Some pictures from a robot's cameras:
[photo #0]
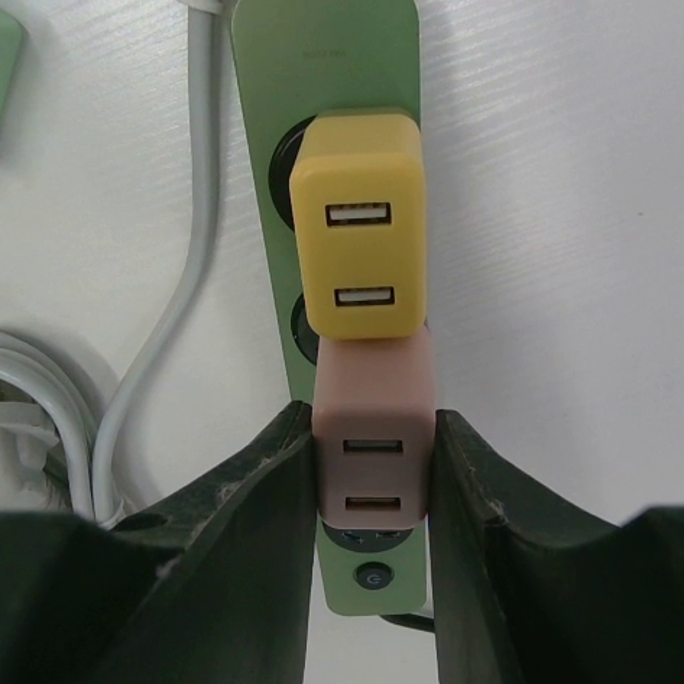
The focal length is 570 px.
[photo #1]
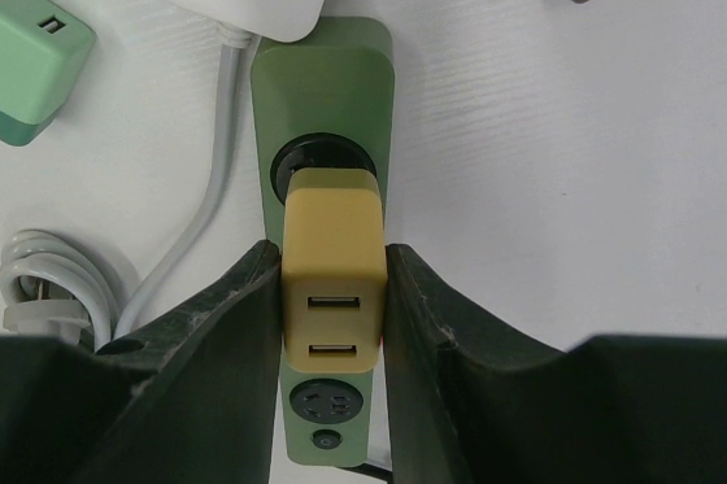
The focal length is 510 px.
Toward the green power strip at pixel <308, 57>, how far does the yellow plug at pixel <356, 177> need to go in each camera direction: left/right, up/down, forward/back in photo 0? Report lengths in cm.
Left by 1.3 centimetres, then up by 3.8 centimetres, then forward by 3.1 centimetres.
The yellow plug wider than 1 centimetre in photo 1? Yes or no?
Yes.
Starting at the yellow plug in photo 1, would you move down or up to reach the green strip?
Up.
